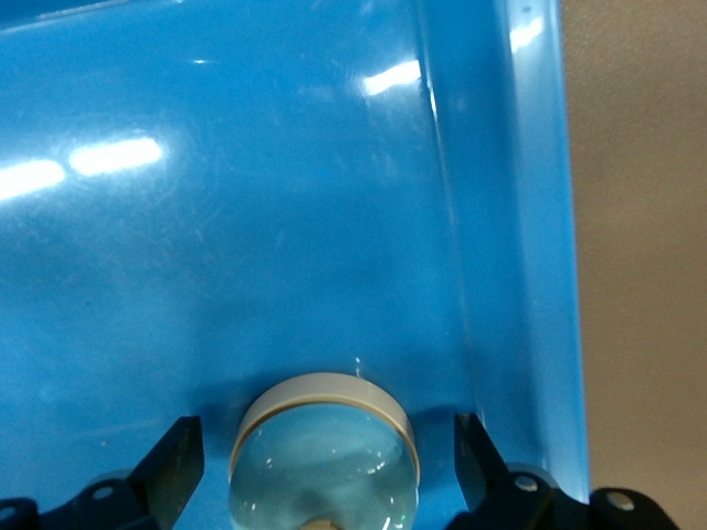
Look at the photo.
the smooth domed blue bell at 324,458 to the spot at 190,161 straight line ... 9.5 centimetres
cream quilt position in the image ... not visible
